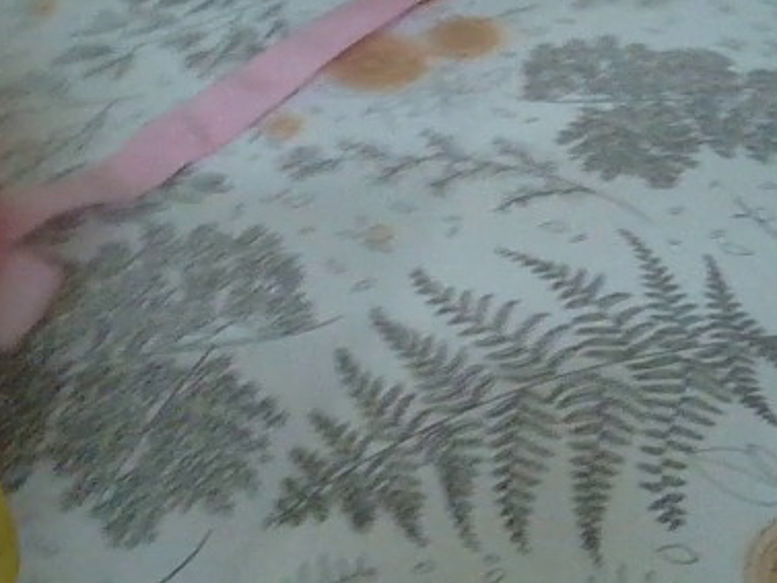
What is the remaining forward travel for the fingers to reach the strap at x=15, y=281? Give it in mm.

The forward offset of the strap at x=15, y=281 from the gripper's fingertips along the gripper's axis is 132 millimeters.

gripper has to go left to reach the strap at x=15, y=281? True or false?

True

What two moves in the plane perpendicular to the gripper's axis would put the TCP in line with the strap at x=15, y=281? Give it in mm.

To line the gripper up with the strap at x=15, y=281 in its own frame, it should move 112 millimeters to the left and 45 millimeters down.

